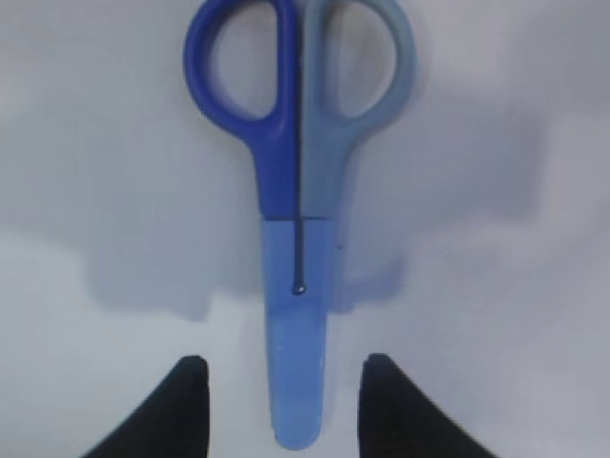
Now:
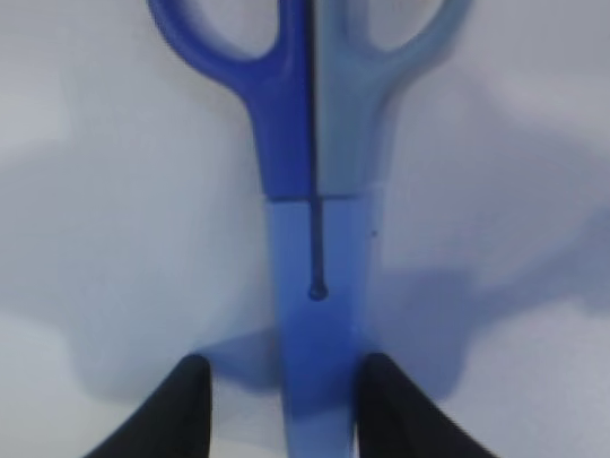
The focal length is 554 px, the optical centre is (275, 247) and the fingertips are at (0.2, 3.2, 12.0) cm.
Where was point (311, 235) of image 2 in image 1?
[295, 243]
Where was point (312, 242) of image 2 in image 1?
[295, 248]
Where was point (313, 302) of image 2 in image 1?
[295, 297]
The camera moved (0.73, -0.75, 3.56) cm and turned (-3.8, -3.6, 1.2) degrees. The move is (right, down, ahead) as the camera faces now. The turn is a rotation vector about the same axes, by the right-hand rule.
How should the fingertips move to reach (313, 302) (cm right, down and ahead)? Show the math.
Same point in image 1: (295, 297)
Lens distortion: small
Without the rotation = (295, 297) rotated by (3.8, 3.6, -1.2) degrees = (331, 259)
Disparity in y = 259 − 302 = -43 px
Pixels from centre = 259 − 247 = 12 px
Depth = (focal length × move down − pixels from centre × move ahead) / disparity = (554 × (-0.75) − 12 × 3.56) / (-43) = (-415.5 − 42.72) / (-43) = -458.22 / (-43) = 10.7 cm
Right of the camera = (x − centre x) × depth / focal length = (313 − 275) × 10.7 / 554 = 0.7 cm
Down from the camera = (y − centre y) × depth / focal length = (302 − 247) × 10.7 / 554 = 1.1 cm
Offset = (right, down, depth) − fingertips = (0.7, 1.1, 10.7) − (0.2, 3.2, 12.0) = (0.5, -2.1, -1.3) cm
Between the fingers? no
